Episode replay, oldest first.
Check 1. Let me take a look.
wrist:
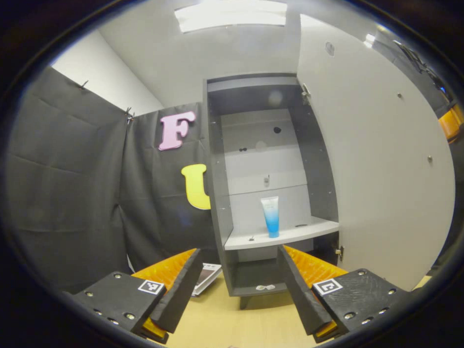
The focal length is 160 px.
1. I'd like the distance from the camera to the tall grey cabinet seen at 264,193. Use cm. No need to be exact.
70
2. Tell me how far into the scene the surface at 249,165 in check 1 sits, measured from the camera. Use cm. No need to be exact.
74
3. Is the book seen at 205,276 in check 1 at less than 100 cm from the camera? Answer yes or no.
yes
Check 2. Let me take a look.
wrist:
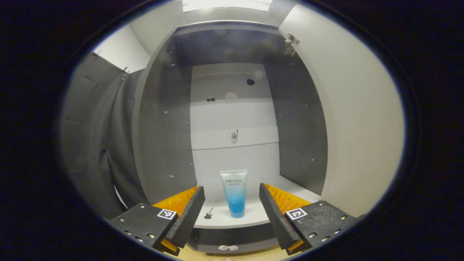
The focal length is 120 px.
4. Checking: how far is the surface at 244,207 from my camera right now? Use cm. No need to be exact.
21
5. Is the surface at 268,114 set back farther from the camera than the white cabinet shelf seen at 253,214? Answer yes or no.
yes
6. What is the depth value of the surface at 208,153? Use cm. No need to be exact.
44
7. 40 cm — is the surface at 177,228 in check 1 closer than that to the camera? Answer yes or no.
no
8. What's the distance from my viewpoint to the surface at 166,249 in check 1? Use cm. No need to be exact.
89
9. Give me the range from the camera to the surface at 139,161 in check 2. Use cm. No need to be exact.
15
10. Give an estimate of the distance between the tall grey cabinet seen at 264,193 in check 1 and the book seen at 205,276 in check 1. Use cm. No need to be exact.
52
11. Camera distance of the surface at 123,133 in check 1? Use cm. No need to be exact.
114
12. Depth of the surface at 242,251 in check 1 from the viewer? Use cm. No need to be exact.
64
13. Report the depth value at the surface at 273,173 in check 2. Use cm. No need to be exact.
45
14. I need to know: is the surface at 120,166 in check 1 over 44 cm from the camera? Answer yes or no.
yes
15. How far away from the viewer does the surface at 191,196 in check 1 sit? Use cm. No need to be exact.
97
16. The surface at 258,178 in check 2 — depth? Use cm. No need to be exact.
44
